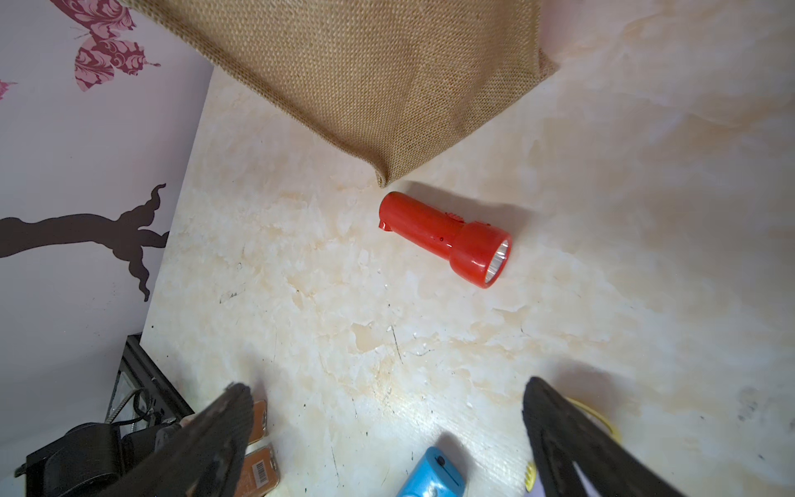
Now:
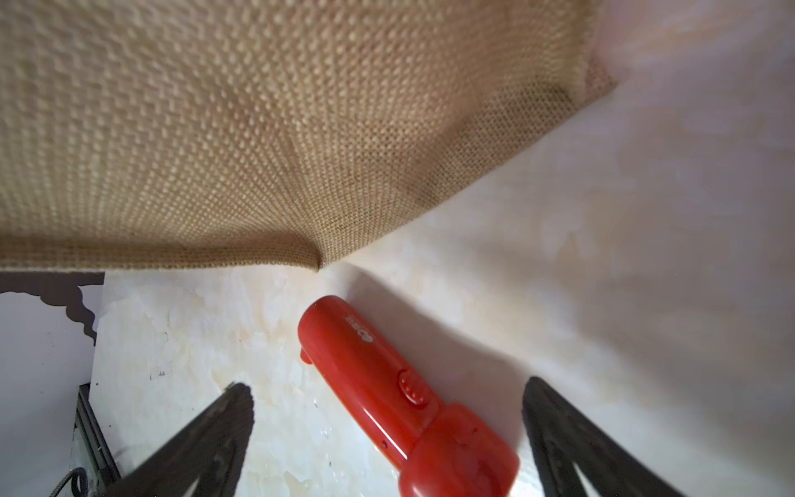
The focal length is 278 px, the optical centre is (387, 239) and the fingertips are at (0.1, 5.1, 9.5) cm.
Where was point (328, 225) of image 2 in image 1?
[401, 146]
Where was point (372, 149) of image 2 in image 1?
[444, 85]
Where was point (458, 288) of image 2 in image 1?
[476, 179]
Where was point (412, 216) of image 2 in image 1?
[451, 142]
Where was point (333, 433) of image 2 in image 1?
[391, 285]
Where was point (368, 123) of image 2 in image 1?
[446, 71]
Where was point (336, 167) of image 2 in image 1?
[424, 97]
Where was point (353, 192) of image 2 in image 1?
[426, 116]
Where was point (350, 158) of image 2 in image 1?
[433, 90]
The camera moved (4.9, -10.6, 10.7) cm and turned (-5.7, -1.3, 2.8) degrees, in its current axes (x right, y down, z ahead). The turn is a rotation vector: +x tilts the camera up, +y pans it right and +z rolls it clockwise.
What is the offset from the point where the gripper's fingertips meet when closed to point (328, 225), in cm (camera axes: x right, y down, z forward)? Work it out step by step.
Same point in image 1: (401, 146)
Lens distortion: small, but non-square pixels can throw off triangulation
Depth by eye ≈ 15.6 cm
Right of the camera = (x - centre x) · depth / focal length = (328 - 387) · 15.6 / 278 = -3.3 cm
Down from the camera = (y - centre y) · depth / focal length = (225 - 239) · 15.6 / 278 = -0.8 cm
From the fingertips = (right, down, depth) - fingertips = (-3.3, -0.8, 15.6) - (0.1, 5.1, 9.5) = (-3.4, -5.9, 6.1) cm
Between the fingers? no
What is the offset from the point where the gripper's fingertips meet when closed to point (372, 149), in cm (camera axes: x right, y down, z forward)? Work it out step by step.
Same point in image 1: (444, 85)
Lens distortion: small, but non-square pixels can throw off triangulation
Depth by eye ≈ 9.5 cm
Right of the camera ≈ -0.5 cm
Down from the camera ≈ -2.8 cm
From the fingertips = (right, down, depth) - fingertips = (-0.5, -2.8, 9.5) - (0.1, 5.1, 9.5) = (-0.6, -7.9, 0.0) cm
Between the fingers? no
